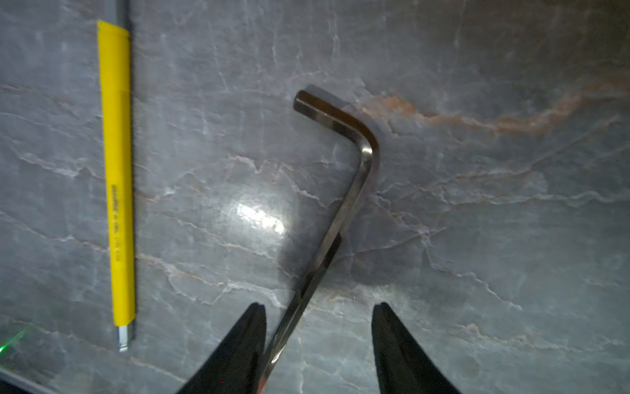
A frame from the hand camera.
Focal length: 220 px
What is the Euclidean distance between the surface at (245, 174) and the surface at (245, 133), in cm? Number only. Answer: 1.7
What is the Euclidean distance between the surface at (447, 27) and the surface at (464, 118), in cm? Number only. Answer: 3.1
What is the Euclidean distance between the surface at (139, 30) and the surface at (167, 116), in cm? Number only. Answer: 3.2
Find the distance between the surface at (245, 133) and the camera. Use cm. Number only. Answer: 9.6
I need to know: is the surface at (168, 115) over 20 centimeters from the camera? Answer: Nope
